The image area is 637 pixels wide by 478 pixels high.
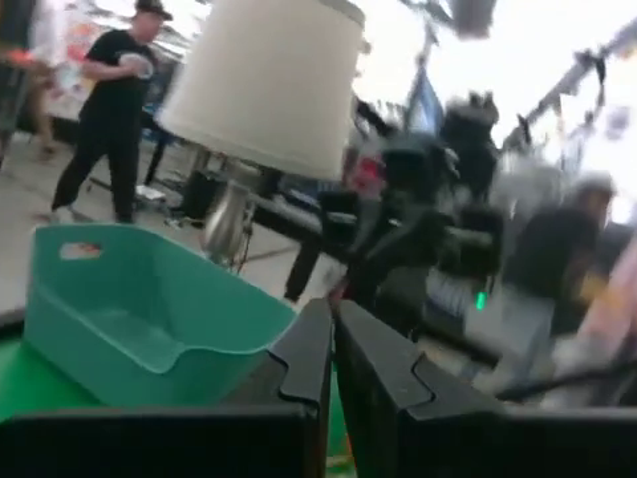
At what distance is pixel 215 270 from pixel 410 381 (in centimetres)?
49.1

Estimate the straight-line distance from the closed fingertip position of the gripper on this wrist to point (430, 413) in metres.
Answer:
0.055

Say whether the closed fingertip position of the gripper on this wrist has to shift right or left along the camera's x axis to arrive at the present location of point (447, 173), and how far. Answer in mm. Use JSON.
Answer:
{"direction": "right", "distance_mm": 119}

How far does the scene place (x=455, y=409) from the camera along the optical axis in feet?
0.188

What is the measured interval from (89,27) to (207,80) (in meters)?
4.988

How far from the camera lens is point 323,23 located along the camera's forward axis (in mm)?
484

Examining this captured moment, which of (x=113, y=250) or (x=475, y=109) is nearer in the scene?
(x=475, y=109)

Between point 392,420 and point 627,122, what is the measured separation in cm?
393.8

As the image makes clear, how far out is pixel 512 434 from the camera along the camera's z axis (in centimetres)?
3.6

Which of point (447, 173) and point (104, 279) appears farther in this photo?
point (104, 279)

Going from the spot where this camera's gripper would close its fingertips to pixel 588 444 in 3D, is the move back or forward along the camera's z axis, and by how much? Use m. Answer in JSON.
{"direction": "back", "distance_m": 0.073}

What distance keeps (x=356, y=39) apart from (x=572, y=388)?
570 mm

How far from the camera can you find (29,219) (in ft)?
9.701

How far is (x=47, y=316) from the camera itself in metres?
0.394

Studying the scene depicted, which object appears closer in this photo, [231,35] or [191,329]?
[231,35]

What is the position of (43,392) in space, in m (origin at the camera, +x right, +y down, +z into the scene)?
(-0.253, 0.141, 0.376)

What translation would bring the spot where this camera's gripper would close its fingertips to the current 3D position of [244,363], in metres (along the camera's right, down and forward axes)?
(-0.066, 0.084, 0.247)

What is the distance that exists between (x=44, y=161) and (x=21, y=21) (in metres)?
1.413

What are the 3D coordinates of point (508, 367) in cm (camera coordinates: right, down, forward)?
(41.6, 28.1, 96.1)

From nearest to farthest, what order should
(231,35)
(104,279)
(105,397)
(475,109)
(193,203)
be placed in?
(105,397) < (475,109) < (231,35) < (104,279) < (193,203)

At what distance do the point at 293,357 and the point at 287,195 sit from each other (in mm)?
1229

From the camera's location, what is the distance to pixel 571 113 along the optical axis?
3.333 m

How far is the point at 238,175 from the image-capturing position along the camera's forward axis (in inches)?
23.64

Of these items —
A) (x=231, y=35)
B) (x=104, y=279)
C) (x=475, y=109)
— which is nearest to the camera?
(x=475, y=109)

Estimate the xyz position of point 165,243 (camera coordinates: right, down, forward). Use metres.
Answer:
(-0.203, 0.006, 0.558)

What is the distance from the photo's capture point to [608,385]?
641 mm

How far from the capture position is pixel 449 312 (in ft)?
3.255
